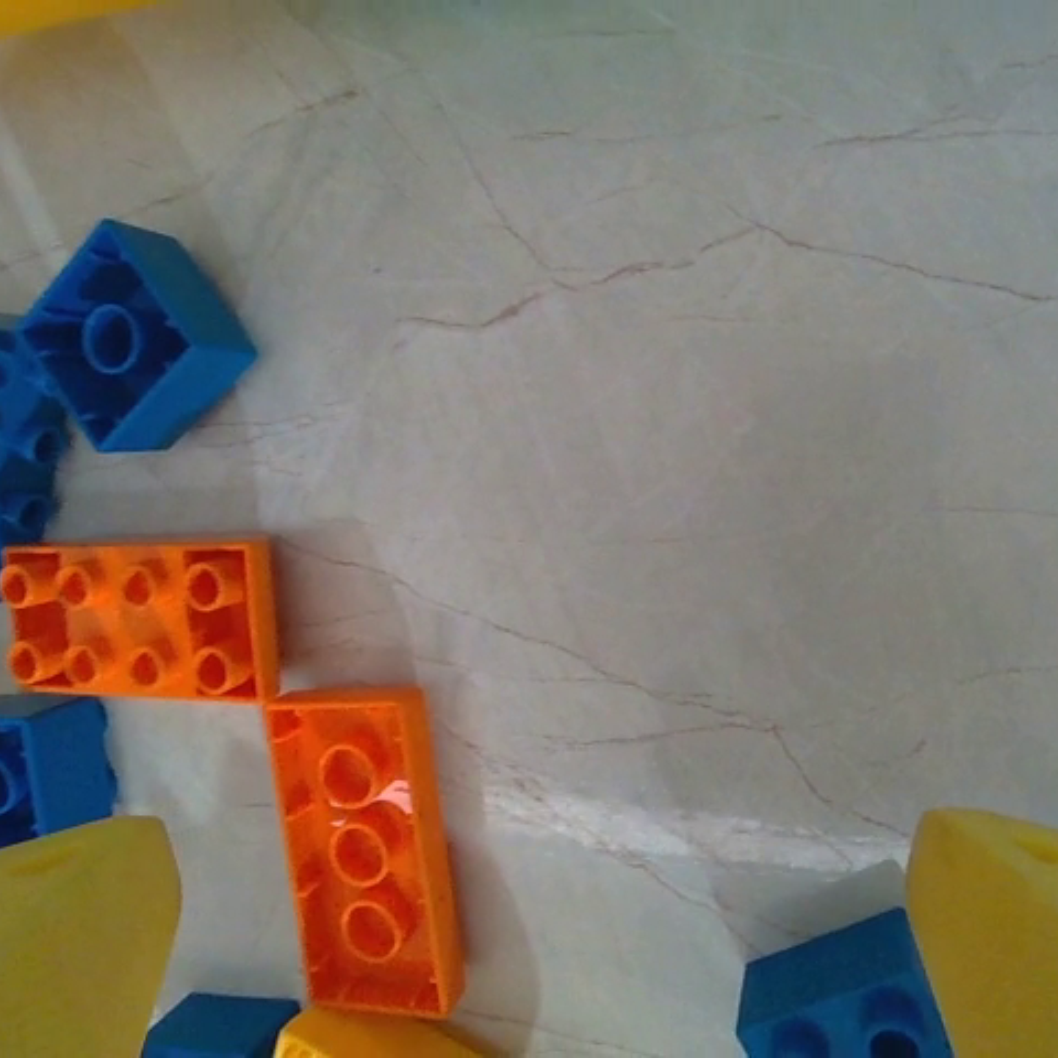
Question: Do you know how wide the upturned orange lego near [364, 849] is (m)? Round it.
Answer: Something like 0.03 meters.

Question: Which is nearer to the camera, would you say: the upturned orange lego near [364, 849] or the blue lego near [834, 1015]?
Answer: I'd say the blue lego.

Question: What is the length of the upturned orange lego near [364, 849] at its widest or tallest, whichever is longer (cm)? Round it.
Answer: I'd say 7 centimeters.

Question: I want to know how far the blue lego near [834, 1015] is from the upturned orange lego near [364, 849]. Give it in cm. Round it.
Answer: 9 centimeters

